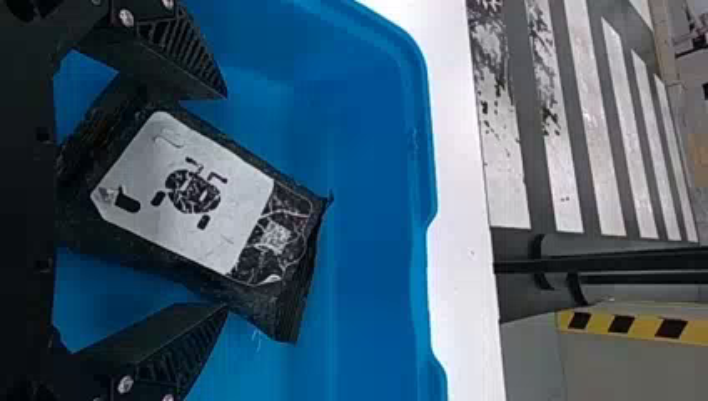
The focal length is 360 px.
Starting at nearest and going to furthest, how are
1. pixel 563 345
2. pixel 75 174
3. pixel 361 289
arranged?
pixel 75 174
pixel 361 289
pixel 563 345

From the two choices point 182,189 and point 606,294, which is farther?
point 606,294

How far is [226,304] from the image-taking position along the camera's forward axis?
185 mm

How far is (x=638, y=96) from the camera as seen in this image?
159.31 inches

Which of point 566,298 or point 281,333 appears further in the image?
point 566,298

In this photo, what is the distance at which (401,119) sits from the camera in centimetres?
23.2

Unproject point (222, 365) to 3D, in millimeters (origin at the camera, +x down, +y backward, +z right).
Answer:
(92, -199, -76)

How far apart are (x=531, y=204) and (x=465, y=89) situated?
188.5cm

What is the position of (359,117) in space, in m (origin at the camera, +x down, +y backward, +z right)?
(-0.056, -0.252, 0.000)

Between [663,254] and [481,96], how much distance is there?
1.140 meters

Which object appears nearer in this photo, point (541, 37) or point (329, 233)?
point (329, 233)

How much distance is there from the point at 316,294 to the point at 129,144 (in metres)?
0.141

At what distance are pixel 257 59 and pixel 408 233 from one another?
5.65 inches

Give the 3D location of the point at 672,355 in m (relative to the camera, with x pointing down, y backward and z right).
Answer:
(0.697, -1.607, 1.392)

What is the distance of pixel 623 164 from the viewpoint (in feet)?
10.737

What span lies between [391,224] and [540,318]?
1985 millimetres

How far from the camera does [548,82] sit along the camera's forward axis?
8.244 feet

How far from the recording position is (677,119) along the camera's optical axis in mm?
5203

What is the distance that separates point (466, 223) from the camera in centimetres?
36.3

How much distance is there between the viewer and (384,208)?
232 mm

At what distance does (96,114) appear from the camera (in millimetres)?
166

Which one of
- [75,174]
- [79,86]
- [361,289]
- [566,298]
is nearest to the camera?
[75,174]

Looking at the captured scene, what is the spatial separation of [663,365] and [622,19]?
4154 mm
